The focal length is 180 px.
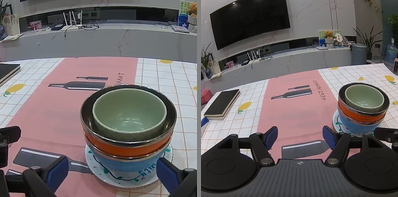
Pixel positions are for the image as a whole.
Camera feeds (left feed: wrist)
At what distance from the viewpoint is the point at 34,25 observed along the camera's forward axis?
183.5 cm

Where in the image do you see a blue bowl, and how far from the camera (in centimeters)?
[127, 163], 19.9 centimeters

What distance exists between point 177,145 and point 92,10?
166.9 centimetres

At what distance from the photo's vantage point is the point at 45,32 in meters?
1.637

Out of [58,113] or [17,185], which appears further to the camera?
[58,113]

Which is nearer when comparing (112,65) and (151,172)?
(151,172)

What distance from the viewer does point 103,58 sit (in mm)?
664

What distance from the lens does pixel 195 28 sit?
1381 mm

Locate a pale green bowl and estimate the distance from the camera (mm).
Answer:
[130,114], 258 mm

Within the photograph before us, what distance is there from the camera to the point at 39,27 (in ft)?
5.997

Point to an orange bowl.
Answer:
(127, 148)

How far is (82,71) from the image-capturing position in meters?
0.586

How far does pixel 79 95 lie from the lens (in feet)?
1.551

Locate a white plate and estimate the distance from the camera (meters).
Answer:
(115,177), 0.247 meters

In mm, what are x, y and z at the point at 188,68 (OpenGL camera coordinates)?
(312, 111, -564)

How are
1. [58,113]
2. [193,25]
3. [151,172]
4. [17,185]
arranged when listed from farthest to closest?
[193,25] > [58,113] > [151,172] > [17,185]

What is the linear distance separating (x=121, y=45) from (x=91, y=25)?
352 millimetres

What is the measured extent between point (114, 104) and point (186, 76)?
372mm

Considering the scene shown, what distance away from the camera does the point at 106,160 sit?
0.692 feet

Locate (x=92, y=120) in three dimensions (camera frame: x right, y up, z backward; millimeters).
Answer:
(-8, -27, -218)

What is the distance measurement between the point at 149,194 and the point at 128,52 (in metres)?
1.476
